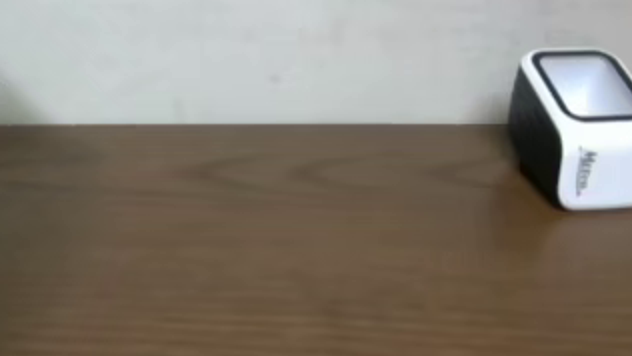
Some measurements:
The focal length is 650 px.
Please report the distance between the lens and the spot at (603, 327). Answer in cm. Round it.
Roughly 38 centimetres
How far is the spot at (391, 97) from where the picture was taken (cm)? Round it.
Roughly 60 centimetres
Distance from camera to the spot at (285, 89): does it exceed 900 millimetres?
No
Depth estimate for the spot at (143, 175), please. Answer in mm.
Roughly 510 millimetres
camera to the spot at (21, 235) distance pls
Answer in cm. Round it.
Roughly 43 centimetres
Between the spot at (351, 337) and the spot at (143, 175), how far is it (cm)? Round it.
Roughly 24 centimetres
